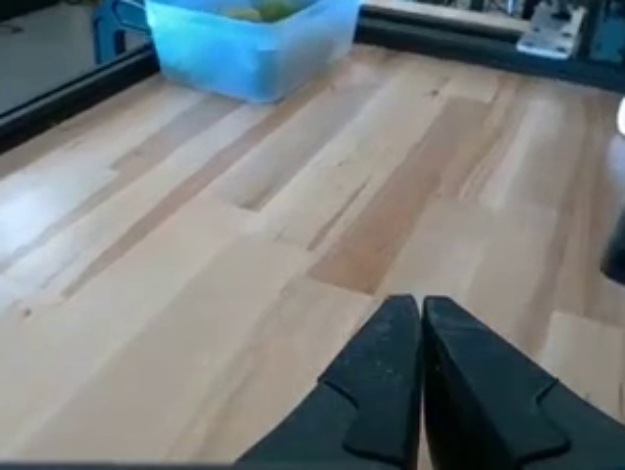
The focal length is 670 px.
The camera sees pixel (488,148) at a depth of 49 cm.
Between pixel (513,271) and pixel (488,148), the distance is 15 cm.
From the viewpoint of this photo, pixel (551,204) is 42 cm away.
